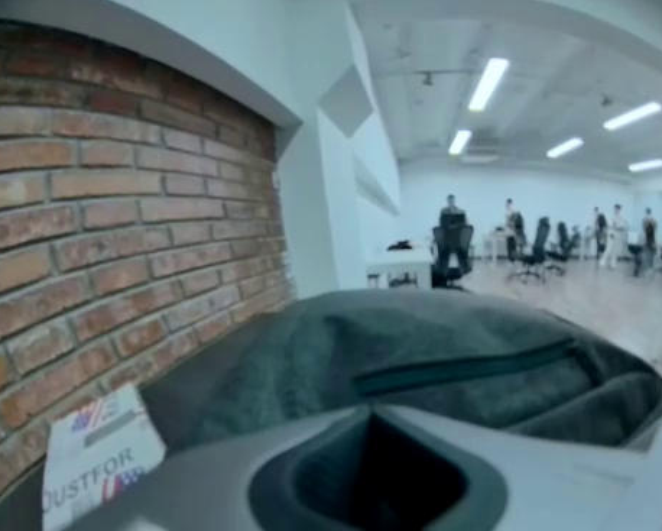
[request] What's the camera depth reading for the spot at pixel column 421, row 126?
[reply] Seen from the camera, the spot at pixel column 421, row 126 lies at a depth of 3651mm.
[request] I want to know how far the spot at pixel column 279, row 152 is from the spot at pixel column 281, row 301.
[reply] The 3D distance between the spot at pixel column 279, row 152 and the spot at pixel column 281, row 301 comes to 573mm.
[request] Can you tell how far the spot at pixel column 281, row 301 is from the camera?
[reply] The spot at pixel column 281, row 301 lies at roughly 795mm from the camera.
